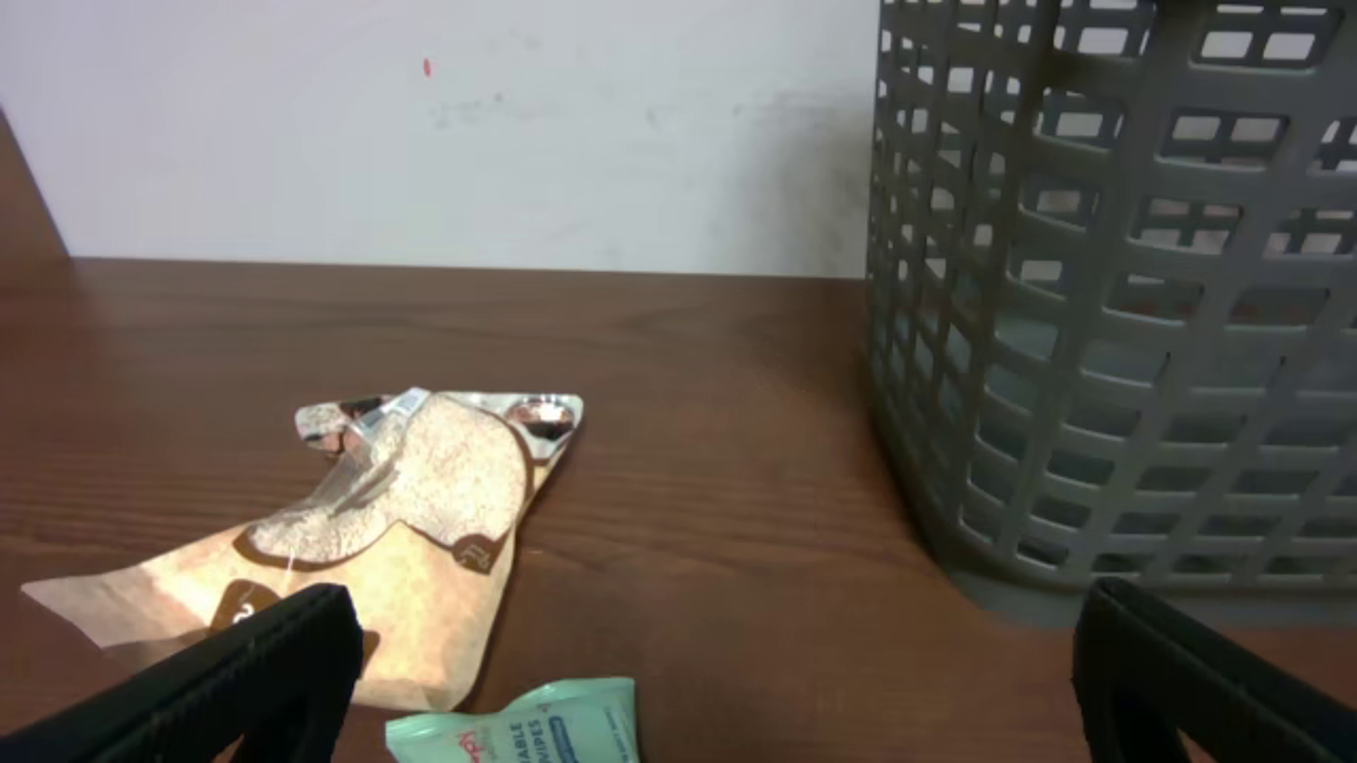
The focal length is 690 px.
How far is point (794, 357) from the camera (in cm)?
49.6
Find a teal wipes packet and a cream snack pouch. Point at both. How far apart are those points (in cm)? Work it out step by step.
Teal wipes packet: pixel (567, 723), depth ≈ 22.6 cm
Cream snack pouch: pixel (397, 533), depth ≈ 30.9 cm
Gap across the image ≈ 10.1 cm
Depth gap = 30.9 - 22.6 = 8.3 cm
Straight-line distance = sqrt(gap across the image^2 + depth gap^2) = sqrt(10.1^2 + 8.3^2) = 13.1 cm
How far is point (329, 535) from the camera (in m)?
0.300
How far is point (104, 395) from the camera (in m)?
0.438
